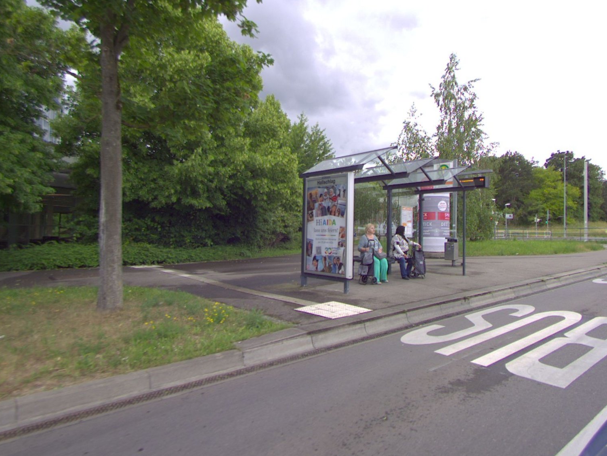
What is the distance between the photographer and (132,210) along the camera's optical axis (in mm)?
15198

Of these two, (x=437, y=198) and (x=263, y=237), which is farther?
(x=263, y=237)

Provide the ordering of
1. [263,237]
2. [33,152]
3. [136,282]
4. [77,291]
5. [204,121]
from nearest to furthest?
[204,121] → [77,291] → [136,282] → [33,152] → [263,237]

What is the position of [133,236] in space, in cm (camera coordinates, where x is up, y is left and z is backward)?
(-28, 617, -1456)

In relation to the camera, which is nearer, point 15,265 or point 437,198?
point 15,265

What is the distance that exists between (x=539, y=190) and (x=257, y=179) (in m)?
80.9

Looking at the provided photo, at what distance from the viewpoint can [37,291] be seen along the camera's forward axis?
25.4 feet

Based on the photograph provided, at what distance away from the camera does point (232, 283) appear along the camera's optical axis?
29.8 ft

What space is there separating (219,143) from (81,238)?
623cm

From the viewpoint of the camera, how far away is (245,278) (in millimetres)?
9900

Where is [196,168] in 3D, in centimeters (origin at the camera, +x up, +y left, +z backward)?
(204, 379, -1410)

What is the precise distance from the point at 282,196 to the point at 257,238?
356cm

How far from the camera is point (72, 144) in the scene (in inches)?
628

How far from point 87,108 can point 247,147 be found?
32.2 ft

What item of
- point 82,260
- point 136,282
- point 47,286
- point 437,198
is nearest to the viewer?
point 47,286

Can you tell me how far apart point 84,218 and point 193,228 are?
3.97m

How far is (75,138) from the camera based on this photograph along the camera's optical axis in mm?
14568

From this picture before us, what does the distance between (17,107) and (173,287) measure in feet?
27.8

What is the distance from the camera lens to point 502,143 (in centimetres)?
2786

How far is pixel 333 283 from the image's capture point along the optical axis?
9.01m

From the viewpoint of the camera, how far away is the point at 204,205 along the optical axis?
1462cm

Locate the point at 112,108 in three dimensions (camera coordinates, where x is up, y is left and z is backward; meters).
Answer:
(1.68, 2.81, -5.82)

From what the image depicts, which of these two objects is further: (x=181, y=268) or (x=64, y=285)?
(x=181, y=268)
